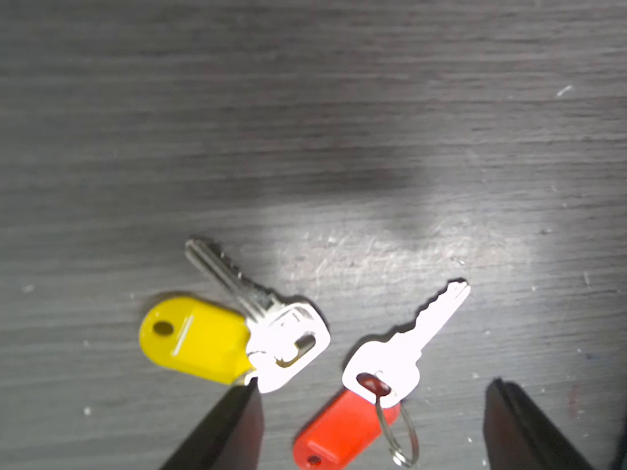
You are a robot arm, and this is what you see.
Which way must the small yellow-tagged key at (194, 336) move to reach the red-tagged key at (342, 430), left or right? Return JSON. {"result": "right"}
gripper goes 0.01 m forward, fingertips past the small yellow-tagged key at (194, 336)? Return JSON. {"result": false}
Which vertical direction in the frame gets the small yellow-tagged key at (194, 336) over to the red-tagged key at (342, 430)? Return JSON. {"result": "down"}
